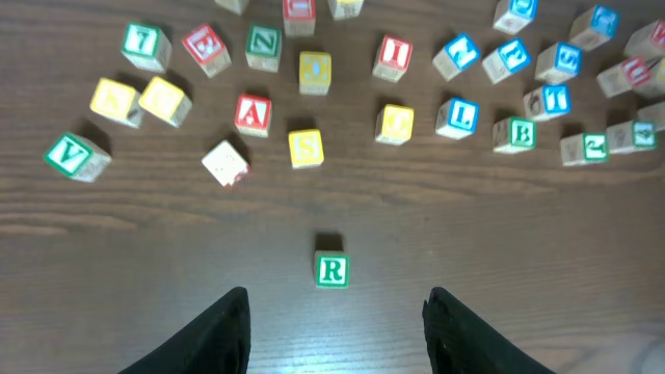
The green-edged block @ (x=70, y=152) has a depth from the camera of 11.3 inches.
For the fingers to line up with the green-edged block @ (x=70, y=152), the hand should shift 8.9 inches left.
